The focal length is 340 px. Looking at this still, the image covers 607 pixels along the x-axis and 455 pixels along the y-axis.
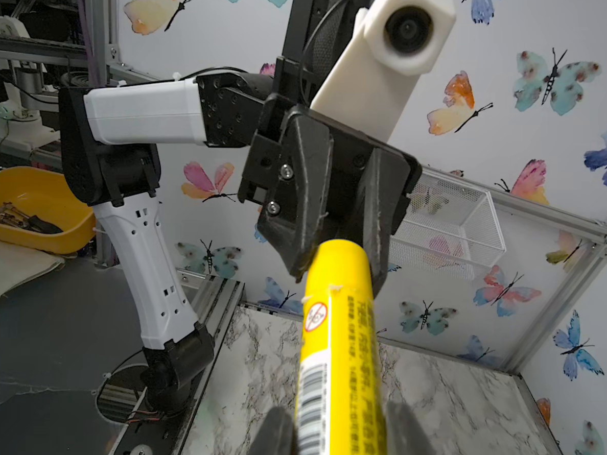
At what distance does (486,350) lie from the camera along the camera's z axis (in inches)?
34.29

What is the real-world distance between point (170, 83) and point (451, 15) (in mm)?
258

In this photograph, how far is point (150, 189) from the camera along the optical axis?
0.441m

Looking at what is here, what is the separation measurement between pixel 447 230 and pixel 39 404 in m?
0.744

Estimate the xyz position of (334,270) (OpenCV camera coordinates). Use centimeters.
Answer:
(1.0, 1.3, 10.7)

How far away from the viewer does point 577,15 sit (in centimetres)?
54.8

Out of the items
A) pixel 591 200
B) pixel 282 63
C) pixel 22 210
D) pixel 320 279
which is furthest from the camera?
pixel 22 210

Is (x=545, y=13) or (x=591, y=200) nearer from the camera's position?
(x=545, y=13)

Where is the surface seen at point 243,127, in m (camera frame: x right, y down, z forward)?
(-0.046, -0.075, 0.282)

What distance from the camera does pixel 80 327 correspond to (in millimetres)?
652

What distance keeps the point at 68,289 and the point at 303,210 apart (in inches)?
29.61

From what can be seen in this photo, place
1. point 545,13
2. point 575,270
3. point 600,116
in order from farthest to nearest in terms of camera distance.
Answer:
point 575,270 → point 600,116 → point 545,13

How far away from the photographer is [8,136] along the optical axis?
113.6 cm

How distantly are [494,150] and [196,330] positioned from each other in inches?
24.61

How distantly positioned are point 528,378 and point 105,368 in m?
0.934

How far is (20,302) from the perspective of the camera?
0.664 metres

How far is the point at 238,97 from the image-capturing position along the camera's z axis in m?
0.276

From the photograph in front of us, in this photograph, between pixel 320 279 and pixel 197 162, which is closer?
pixel 320 279

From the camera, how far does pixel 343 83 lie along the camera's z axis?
16.9 centimetres

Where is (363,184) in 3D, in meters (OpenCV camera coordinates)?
(0.031, -0.021, 0.174)

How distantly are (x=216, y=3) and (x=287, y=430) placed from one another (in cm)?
65.8

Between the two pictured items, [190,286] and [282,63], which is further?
[190,286]

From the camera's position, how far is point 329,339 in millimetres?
87
